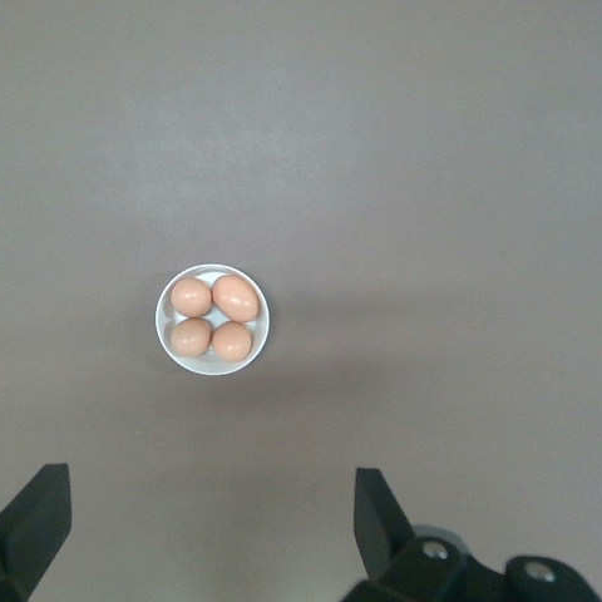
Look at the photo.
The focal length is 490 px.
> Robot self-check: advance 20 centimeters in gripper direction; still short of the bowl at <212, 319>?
Yep.
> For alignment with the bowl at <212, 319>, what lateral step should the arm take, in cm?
2.6 to the left
